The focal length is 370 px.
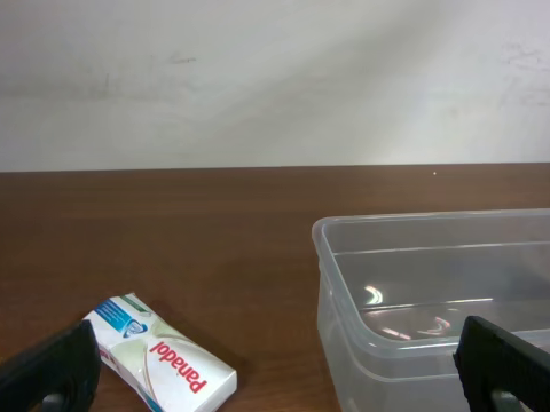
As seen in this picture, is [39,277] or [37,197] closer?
[39,277]

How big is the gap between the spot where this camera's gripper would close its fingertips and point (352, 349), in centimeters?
13.6

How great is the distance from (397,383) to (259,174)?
1.410ft

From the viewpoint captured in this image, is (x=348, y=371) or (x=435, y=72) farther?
(x=435, y=72)

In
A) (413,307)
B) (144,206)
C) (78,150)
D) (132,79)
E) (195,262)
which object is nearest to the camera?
(413,307)

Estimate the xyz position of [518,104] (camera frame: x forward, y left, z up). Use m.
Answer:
(0.644, -0.431, 0.179)

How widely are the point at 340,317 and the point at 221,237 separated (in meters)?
0.245

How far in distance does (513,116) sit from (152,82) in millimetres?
615

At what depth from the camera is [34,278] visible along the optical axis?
36.5 centimetres

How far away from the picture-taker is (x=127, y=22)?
19.84 inches

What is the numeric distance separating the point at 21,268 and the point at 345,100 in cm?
48.9

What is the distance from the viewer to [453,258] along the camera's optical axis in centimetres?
32.2

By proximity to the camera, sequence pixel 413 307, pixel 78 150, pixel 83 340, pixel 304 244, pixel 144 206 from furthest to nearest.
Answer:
pixel 78 150
pixel 144 206
pixel 304 244
pixel 413 307
pixel 83 340

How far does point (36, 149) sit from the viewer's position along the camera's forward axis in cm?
56.5

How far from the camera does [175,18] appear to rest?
510 millimetres

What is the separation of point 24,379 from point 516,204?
0.636 meters

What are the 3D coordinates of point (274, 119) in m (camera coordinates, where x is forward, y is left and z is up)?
(0.595, 0.001, 0.138)

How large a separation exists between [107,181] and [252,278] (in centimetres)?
31.0

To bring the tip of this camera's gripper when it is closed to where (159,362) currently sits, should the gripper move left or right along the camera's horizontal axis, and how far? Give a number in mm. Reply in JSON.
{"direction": "left", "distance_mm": 77}

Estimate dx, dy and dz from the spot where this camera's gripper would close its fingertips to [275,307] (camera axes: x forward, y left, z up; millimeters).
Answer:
(250, 0, -60)

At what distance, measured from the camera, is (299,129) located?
609 millimetres

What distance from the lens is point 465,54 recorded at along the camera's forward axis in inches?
23.22

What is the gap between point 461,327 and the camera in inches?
13.01

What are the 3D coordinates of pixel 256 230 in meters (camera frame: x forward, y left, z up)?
(0.459, 0.023, -0.030)

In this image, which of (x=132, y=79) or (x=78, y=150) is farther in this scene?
(x=78, y=150)

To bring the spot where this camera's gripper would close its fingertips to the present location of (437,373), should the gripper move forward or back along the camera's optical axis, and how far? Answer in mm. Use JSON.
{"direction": "forward", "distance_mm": 114}

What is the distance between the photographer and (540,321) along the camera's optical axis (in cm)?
34.1
